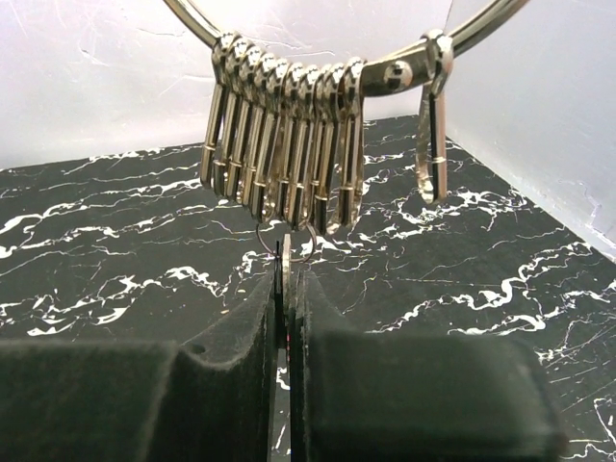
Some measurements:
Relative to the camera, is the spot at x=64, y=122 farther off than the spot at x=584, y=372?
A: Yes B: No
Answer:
A
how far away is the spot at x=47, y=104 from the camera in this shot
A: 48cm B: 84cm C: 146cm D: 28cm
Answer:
A
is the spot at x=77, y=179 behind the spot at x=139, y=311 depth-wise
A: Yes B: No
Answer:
A
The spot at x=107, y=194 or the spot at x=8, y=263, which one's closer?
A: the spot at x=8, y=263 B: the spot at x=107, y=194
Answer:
A
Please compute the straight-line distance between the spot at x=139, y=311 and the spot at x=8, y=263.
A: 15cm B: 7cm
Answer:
A
